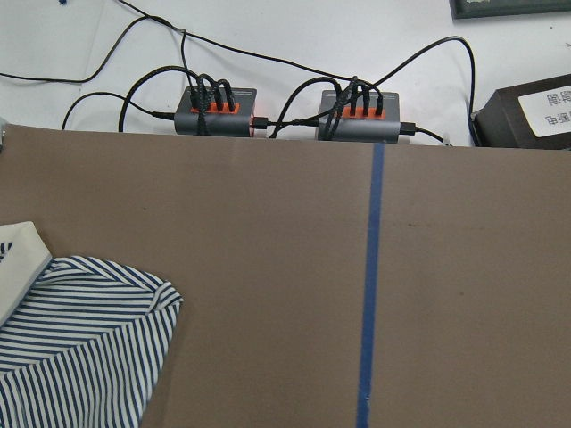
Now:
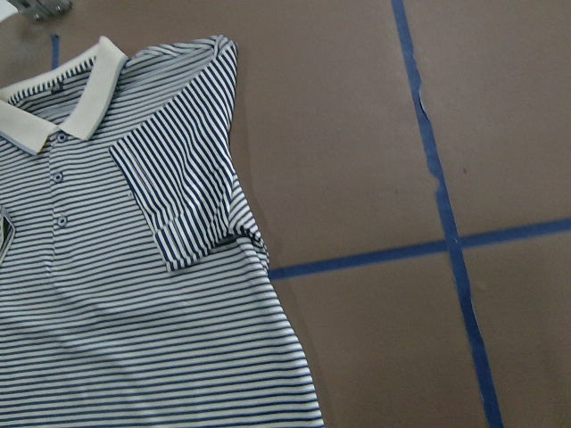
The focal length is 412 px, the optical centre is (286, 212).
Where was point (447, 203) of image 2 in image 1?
out of view
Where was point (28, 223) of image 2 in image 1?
out of view
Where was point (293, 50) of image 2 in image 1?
[243, 336]
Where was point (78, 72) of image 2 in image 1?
out of view
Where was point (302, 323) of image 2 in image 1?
out of view
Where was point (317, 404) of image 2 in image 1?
out of view
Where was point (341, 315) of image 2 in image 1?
out of view
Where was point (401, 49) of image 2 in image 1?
[357, 389]
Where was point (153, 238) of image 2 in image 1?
out of view
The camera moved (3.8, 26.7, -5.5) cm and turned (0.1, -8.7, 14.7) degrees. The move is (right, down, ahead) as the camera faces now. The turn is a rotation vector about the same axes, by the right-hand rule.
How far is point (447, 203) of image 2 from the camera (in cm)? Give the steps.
Same point in image 1: out of view, so can't triangulate
Depth by eye ≈ 32.8 cm
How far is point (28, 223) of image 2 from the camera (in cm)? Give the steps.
Same point in image 1: out of view, so can't triangulate
Depth by eye ≈ 44.8 cm
